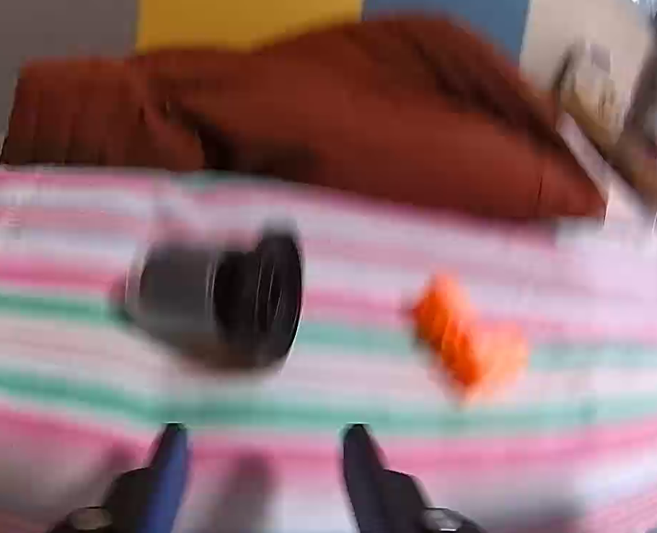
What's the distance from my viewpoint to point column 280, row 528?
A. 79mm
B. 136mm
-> B. 136mm
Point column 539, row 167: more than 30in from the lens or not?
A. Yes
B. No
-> B. No
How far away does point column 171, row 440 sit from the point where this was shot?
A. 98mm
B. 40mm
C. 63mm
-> A. 98mm
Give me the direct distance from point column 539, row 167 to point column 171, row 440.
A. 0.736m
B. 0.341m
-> B. 0.341m
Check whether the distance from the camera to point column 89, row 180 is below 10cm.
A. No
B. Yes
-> A. No
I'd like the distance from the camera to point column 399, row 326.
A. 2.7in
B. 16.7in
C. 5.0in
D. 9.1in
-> D. 9.1in
